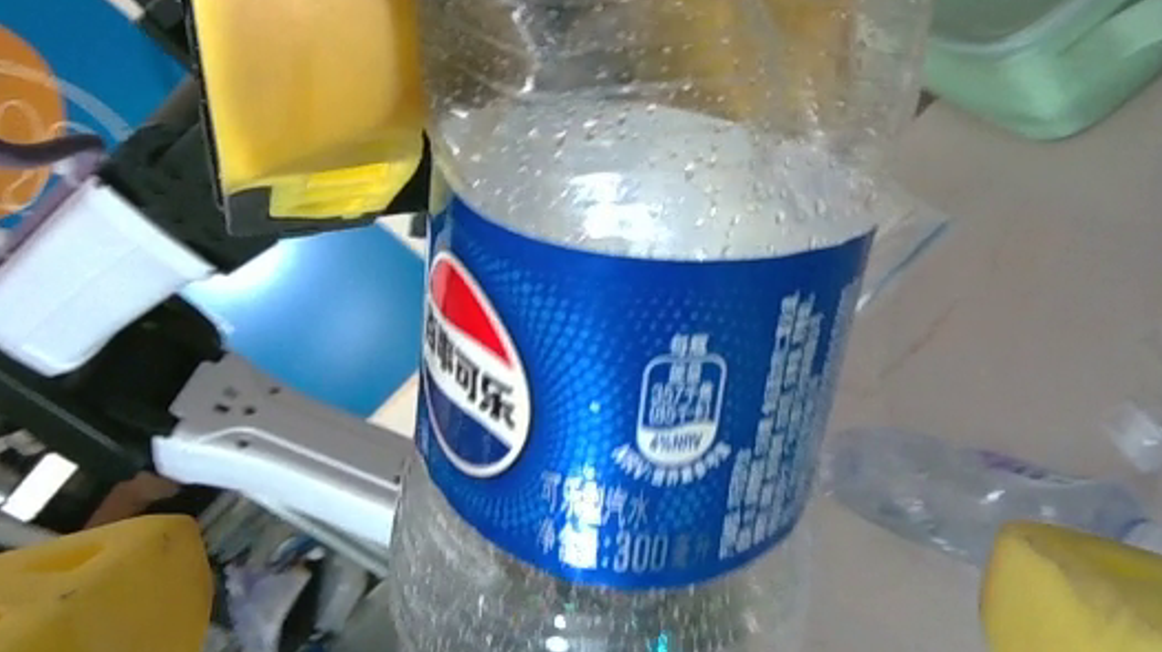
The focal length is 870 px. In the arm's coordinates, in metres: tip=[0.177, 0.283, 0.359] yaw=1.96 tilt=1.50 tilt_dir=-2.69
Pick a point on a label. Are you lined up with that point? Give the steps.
Label: pixel (624, 409)
Where the gripper would land if it went straight down: (621, 579)
Error right in the image ≈ 0.013 m
Error up in the image ≈ 0.005 m
Image right, in the arm's axes = (cos(yaw), sin(yaw)) = (cos(1.96), sin(1.96)) = (-0.379, 0.925)
Image up, in the arm's axes = (-sin(yaw), cos(yaw)) = (-0.925, -0.379)
Move = error right × image right + error up × image up = 0.013 × (-0.379, 0.925) + 0.005 × (-0.925, -0.379) = (-0.010, 0.010) m
Target = tip + move = (0.177, 0.283) + (-0.010, 0.010) = (0.167, 0.293) m
Distance to move = √((-0.010)² + 0.010²) = 0.014 m
Lined up (within 0.02 m)? 0.014 < 0.02, so yes
